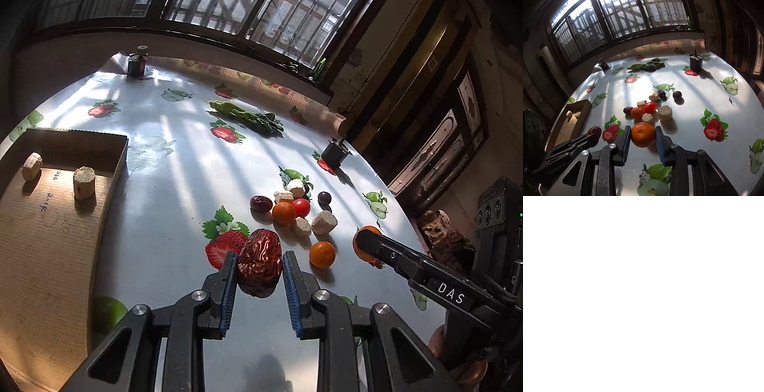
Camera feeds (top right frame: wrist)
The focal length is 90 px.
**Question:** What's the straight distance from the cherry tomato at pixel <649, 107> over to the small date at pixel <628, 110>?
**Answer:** About 6.3 centimetres.

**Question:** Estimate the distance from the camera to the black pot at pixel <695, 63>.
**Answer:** About 29.6 centimetres.

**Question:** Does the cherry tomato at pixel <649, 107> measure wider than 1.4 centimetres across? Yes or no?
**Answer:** Yes.

